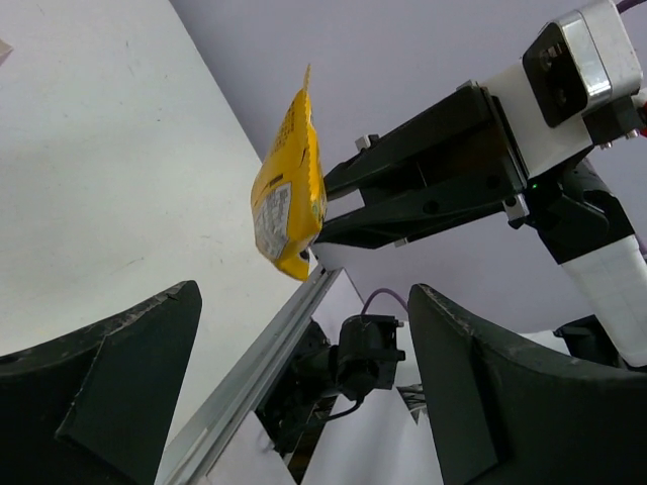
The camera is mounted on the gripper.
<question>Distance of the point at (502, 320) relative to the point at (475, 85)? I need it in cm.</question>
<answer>63.7cm</answer>
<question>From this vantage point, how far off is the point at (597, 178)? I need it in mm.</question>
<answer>296mm</answer>
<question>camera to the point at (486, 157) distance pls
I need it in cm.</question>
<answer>20.8cm</answer>
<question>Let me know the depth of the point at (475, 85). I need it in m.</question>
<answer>0.203m</answer>
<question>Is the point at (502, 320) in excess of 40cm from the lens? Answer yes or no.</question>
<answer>Yes</answer>
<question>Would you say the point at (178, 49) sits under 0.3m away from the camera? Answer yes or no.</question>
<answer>No</answer>
